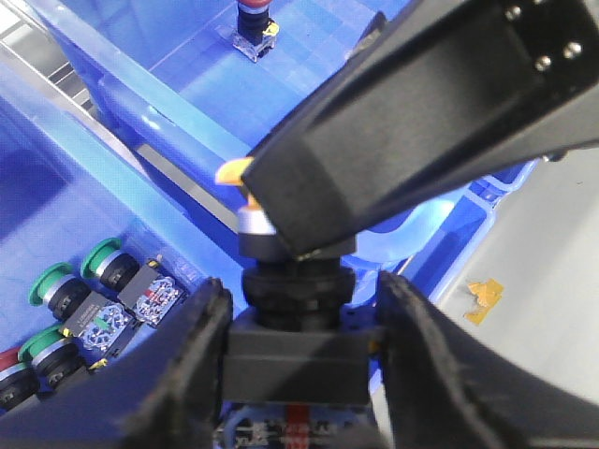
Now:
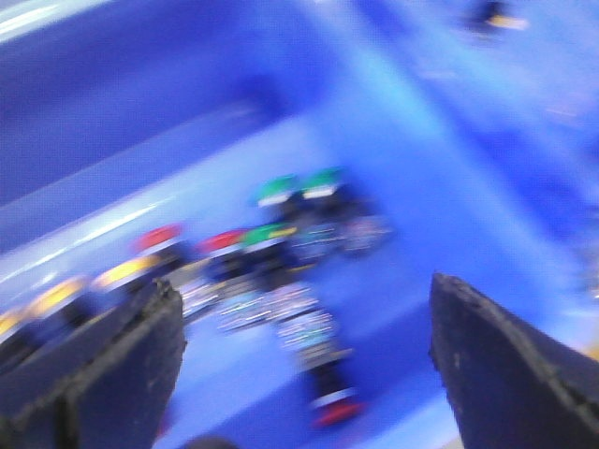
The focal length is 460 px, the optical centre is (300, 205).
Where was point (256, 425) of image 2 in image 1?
out of view
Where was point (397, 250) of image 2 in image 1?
hidden
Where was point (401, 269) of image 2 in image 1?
hidden
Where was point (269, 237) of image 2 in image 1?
[48, 343]
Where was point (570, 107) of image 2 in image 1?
hidden
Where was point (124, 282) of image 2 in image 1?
out of view
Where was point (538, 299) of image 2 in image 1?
hidden
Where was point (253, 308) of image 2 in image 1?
hidden
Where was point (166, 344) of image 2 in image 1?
on the gripper
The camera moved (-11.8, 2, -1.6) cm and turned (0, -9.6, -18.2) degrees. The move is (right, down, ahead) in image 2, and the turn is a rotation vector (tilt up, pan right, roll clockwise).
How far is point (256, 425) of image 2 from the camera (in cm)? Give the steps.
In image 1: out of view, so can't triangulate
Depth ≈ 35.0 cm
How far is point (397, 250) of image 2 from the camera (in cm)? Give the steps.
In image 1: hidden, so can't triangulate
Depth ≈ 39.0 cm
